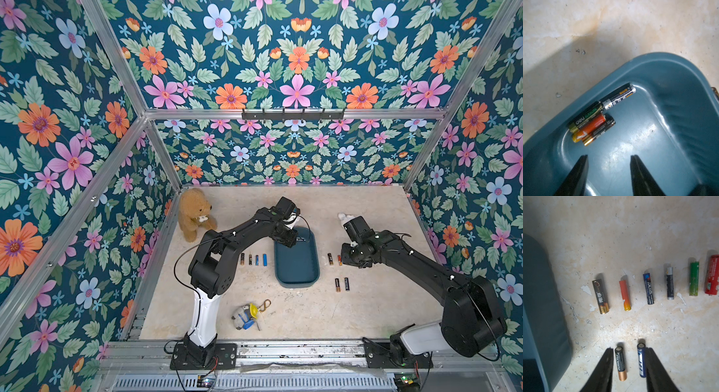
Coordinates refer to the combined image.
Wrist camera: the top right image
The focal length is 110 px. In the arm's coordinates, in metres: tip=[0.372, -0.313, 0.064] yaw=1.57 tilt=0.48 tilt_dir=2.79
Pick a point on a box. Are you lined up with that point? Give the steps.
Box: pixel (680, 135)
Going straight down, the gripper lands at: (606, 140)
Offset right in the picture ≈ 0.103 m
Offset up in the picture ≈ 0.000 m
Picture right, in the arm's axes = (cos(yaw), sin(yaw)) = (cos(1.57), sin(1.57)) = (0.001, 1.000)
Picture up, in the arm's axes = (-sin(yaw), cos(yaw)) = (-1.000, 0.001)
Move = offset right × picture right + offset up × picture up = 0.103 × (0.001, 1.000) + 0.000 × (-1.000, 0.001) = (0.000, 0.103) m
New position = tip + move = (0.372, -0.313) + (0.000, 0.103) = (0.372, -0.210) m
Length of the move = √(0.000² + 0.103²) = 0.103 m
Lined up (within 0.02 m)? 0.103 ≥ 0.02, so no
